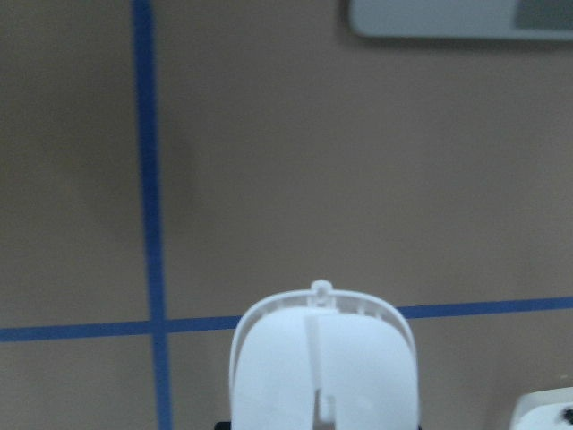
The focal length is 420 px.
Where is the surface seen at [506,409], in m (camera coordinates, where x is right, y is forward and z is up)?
(0.184, 0.346, -0.162)

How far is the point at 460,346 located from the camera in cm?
31.6

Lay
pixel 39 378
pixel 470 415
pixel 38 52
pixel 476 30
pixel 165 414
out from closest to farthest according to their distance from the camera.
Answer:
pixel 38 52 < pixel 476 30 < pixel 39 378 < pixel 165 414 < pixel 470 415

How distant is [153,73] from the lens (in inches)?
8.93

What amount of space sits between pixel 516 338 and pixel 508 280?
5.2 cm

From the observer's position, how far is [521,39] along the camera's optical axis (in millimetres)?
247

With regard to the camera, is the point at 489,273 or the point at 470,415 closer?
the point at 489,273

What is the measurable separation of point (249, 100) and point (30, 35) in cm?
11.7

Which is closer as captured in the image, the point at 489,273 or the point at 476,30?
the point at 476,30

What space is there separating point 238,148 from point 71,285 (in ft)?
0.447

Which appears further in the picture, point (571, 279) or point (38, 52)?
point (571, 279)

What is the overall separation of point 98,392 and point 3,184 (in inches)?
6.11

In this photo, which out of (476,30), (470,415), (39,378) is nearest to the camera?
(476,30)

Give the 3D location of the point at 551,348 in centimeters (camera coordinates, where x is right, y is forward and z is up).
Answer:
(21.1, 32.8, -10.4)

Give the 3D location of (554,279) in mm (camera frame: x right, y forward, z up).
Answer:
(199, 307, -46)

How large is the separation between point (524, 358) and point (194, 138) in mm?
301

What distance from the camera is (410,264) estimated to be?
0.948 feet

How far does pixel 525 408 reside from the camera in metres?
0.339

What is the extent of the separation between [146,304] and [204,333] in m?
0.044

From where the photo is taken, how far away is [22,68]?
0.219 metres

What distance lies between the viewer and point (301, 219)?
268 mm

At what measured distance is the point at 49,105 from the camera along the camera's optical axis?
0.742ft

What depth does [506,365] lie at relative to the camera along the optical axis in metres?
0.328
